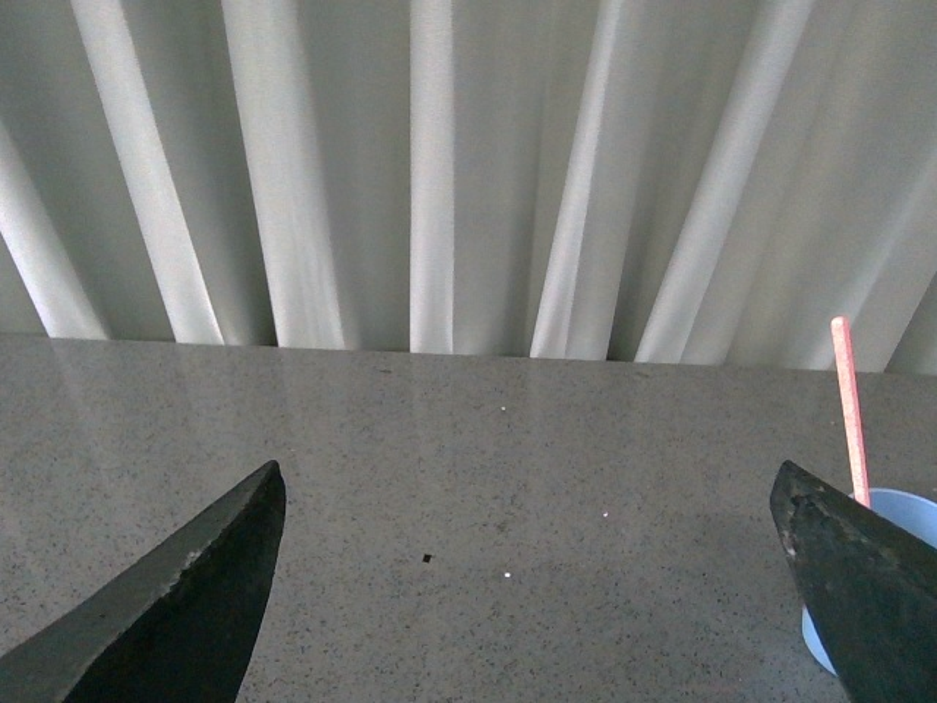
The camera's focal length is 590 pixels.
What left-right and up-down translation of the end effector aligns it with the blue cup, leaving depth alone? (Unit: cm) Use signs: + is left and up. -24.7, -17.4
depth of the blue cup
(Unit: cm) 33.5
